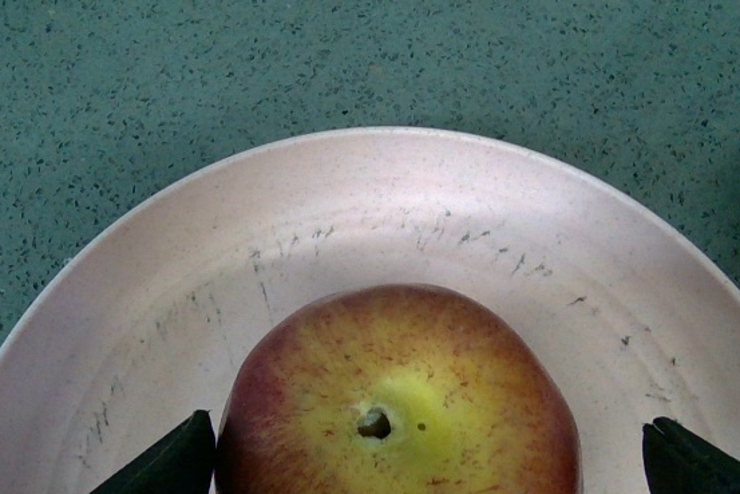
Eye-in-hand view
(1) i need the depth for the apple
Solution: 0.085 meters
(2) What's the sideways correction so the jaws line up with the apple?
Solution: 0.005 meters to the left
